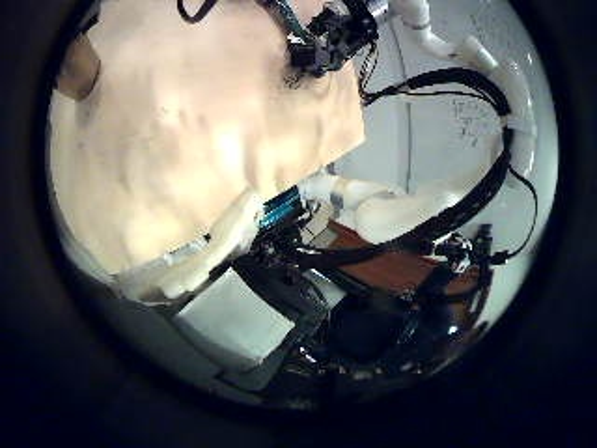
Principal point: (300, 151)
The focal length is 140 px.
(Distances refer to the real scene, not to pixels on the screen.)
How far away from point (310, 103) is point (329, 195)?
28.2 centimetres

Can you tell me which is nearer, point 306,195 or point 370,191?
point 370,191

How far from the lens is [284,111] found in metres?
0.37

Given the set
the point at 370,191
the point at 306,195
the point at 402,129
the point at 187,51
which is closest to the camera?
the point at 187,51

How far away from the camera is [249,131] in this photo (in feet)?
1.02

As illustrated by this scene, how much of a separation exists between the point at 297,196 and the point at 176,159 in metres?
0.37

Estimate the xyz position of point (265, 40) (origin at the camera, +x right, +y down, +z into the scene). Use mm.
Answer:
(-91, -292, 304)

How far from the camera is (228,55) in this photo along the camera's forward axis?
25.4 centimetres

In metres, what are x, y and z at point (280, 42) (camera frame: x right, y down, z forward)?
(-0.056, -0.307, 0.332)

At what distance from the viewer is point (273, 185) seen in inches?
14.35

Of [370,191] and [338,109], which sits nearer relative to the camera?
[370,191]

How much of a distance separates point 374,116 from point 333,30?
924 millimetres

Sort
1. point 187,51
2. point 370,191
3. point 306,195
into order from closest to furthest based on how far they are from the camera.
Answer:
point 187,51 → point 370,191 → point 306,195

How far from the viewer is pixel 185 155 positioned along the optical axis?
0.23 m

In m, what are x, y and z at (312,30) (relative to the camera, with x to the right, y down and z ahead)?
(0.032, -0.326, 0.306)

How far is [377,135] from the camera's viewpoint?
1073 mm

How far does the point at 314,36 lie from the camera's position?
0.32 meters

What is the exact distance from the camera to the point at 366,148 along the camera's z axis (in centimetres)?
118.8

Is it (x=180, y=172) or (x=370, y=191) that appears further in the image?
(x=370, y=191)

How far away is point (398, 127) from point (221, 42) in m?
1.14

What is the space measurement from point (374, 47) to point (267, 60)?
0.31 metres

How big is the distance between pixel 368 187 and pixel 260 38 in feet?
1.54

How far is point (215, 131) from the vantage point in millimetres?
262
